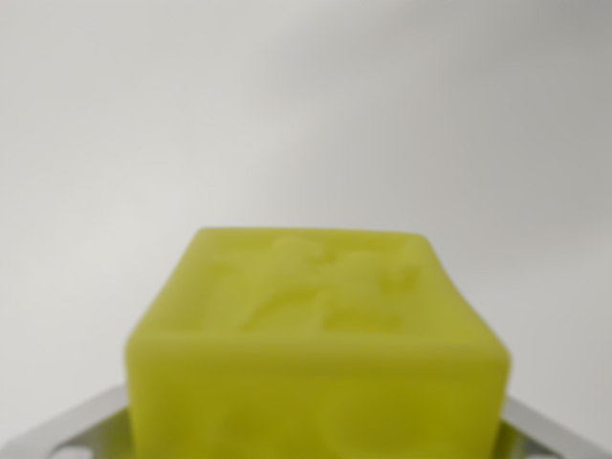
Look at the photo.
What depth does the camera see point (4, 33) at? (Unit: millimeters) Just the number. 335
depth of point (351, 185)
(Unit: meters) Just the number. 0.36
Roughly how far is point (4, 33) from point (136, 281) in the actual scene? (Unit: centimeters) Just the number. 20
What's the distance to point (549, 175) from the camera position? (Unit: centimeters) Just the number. 36
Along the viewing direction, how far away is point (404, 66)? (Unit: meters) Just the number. 0.34
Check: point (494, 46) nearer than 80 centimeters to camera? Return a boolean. True
